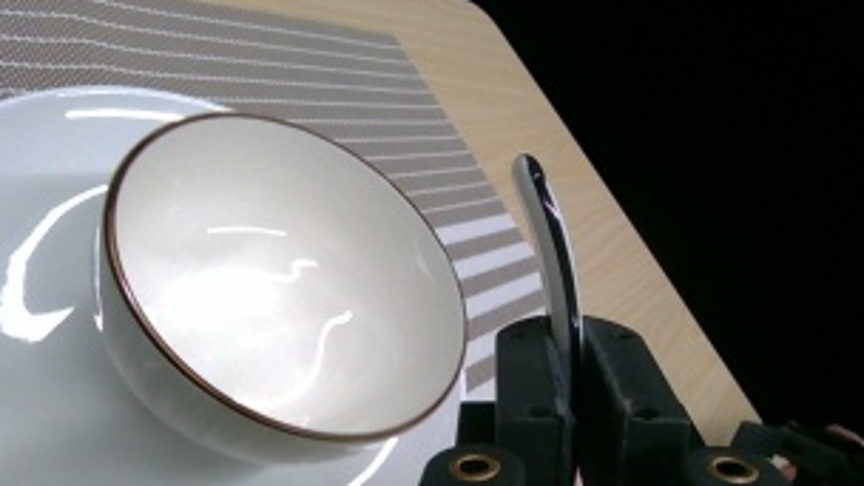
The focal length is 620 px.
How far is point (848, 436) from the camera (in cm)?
44.8
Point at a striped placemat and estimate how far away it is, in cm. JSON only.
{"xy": [4, 41], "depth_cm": 23.1}
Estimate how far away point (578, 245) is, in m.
0.464
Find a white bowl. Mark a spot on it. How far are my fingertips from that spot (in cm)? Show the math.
Where the fingertips would meet: pixel (561, 368), depth ≈ 11.4 cm
White bowl: pixel (348, 302), depth ≈ 23.2 cm
Forward = object depth − fingertip depth = 23.2 − 11.4 = 11.8 cm
Right of the fingertips ≈ -7.0 cm
Down from the fingertips ≈ -1.7 cm
Total distance = √(forward² + right² + down²) = √(11.8² + (-7.0)² + (-1.7)²) = 13.8 cm
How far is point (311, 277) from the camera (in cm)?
23.0
